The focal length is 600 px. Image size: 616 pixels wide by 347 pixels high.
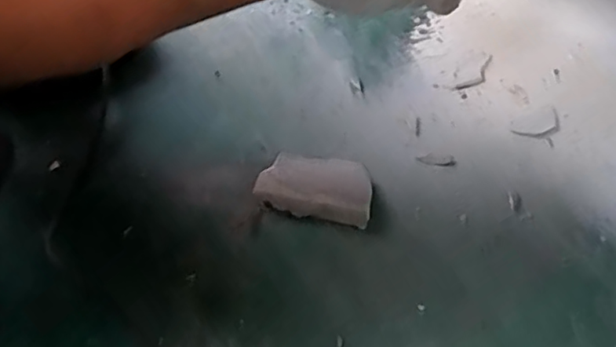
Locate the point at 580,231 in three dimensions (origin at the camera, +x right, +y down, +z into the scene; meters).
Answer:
(0.237, 0.050, 0.523)

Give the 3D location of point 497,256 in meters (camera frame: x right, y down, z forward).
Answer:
(0.160, 0.069, 0.512)

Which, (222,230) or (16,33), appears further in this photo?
(222,230)

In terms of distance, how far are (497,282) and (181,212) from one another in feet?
0.896

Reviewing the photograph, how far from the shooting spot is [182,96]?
608 mm

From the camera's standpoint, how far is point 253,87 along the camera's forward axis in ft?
2.018

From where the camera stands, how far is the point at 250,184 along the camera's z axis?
1.792ft

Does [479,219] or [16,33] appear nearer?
[16,33]

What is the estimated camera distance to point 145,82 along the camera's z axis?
0.617m

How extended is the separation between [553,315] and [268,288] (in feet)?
0.744

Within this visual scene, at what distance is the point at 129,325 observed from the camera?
465 millimetres

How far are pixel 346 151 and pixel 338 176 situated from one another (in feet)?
0.105

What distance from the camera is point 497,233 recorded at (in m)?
0.524

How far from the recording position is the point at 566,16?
2.292 feet

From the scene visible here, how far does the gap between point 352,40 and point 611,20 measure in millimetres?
322

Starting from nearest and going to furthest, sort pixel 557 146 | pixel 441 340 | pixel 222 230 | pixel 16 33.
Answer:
pixel 16 33 → pixel 441 340 → pixel 222 230 → pixel 557 146

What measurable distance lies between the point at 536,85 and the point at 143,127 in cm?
40.6

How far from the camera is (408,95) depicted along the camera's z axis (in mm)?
615

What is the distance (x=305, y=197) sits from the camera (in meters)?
0.530

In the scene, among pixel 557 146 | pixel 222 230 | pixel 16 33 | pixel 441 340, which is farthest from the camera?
pixel 557 146

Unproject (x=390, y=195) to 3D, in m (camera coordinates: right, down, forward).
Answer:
(0.074, 0.019, 0.539)

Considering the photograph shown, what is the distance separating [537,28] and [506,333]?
376mm

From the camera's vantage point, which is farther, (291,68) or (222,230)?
(291,68)
